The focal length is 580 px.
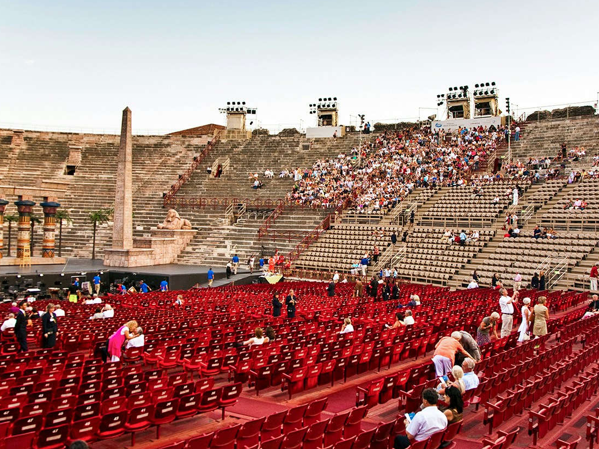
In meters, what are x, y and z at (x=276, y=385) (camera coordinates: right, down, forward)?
(-0.46, 3.27, 11.89)

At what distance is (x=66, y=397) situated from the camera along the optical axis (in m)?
8.58

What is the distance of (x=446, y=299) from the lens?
22665 mm

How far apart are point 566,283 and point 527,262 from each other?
2891 millimetres

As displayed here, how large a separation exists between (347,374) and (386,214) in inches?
1198

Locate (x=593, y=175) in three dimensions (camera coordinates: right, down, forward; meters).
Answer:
(19.89, -3.31, 38.53)

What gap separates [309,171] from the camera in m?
52.7

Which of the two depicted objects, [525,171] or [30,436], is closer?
[30,436]

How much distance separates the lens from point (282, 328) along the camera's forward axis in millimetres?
15793

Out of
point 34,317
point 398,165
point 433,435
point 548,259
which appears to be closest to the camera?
point 433,435

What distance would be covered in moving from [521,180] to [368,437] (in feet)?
122

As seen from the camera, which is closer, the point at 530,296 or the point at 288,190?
the point at 530,296

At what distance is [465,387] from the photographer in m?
9.24

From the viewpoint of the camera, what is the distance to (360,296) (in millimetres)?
25229

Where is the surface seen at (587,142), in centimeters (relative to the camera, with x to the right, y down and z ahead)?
(2264, -647, 4484)

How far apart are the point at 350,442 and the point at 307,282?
26012mm

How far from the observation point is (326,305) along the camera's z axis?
72.9 feet

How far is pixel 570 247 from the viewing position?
30802 mm

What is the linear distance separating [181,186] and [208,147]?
317 inches

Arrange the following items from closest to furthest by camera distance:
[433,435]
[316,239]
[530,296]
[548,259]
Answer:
[433,435]
[530,296]
[548,259]
[316,239]

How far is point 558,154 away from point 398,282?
20.2 meters

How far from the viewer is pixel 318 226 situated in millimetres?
43357
